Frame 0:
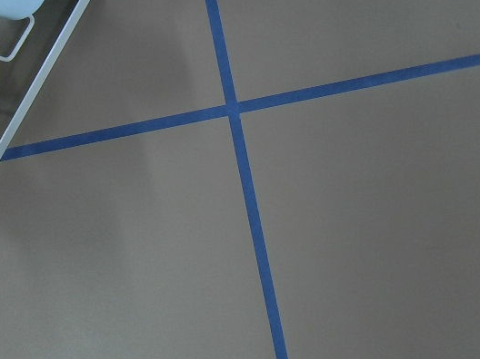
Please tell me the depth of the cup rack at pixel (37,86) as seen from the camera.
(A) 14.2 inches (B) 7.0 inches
(A)
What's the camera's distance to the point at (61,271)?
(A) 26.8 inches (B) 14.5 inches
(B)
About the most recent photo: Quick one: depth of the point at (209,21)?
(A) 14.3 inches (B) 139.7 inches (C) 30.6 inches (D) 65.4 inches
(A)
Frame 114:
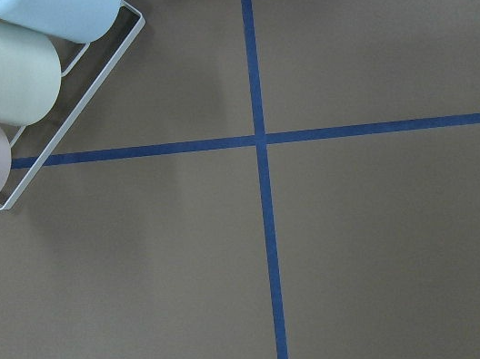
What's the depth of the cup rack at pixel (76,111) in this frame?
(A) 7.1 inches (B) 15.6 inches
(B)
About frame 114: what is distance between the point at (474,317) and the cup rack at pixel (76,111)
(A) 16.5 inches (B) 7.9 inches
(A)
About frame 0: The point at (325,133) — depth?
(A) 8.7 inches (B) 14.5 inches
(B)
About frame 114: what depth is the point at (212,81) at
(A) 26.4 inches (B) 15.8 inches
(B)
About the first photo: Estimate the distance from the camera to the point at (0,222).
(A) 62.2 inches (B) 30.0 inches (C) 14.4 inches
(C)
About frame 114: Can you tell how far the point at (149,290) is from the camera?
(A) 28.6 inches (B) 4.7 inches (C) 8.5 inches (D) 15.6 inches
(D)
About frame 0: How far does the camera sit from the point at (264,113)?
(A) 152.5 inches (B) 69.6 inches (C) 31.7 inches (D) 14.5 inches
(D)
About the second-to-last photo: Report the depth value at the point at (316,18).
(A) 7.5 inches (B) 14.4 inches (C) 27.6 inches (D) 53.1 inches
(B)
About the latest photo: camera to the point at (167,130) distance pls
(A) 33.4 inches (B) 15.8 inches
(B)
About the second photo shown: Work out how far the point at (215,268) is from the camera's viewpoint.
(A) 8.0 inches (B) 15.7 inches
(B)
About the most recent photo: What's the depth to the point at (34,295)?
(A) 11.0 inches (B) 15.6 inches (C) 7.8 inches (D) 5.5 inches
(B)
